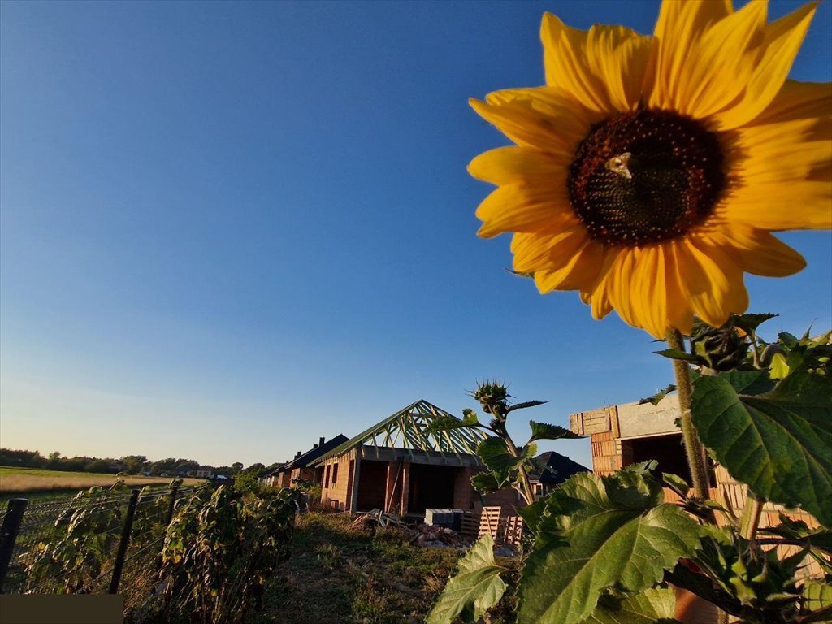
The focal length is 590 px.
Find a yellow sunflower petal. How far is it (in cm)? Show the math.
Position in the image: (539, 118)
Opposite edges: (470, 103), (588, 128)
Size in the image = sqrt((588 - 470)**2 + (128 - 103)**2) = 121 px
Physical size ~ 6.3 cm
Depth = focal length * physical size / size in the image = 590 * 6.3 / 121 = 30.7 cm
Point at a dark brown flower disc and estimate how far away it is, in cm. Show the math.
Position in the image: (645, 178)
Opposite edges: (572, 201), (721, 153)
Size in the image = sqrt((721 - 572)**2 + (201 - 153)**2) = 157 px
Physical size ~ 8.5 cm
Depth = focal length * physical size / size in the image = 590 * 8.5 / 157 = 31.9 cm
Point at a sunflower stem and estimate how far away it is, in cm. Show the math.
Position in the image: (687, 422)
Opposite edges: (673, 330), (702, 499)
Size in the image = sqrt((702 - 673)**2 + (499 - 330)**2) = 171 px
Physical size ~ 9.8 cm
Depth = focal length * physical size / size in the image = 590 * 9.8 / 171 = 33.8 cm
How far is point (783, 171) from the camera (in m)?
0.28
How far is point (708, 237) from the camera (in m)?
0.31
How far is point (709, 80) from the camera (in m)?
0.29
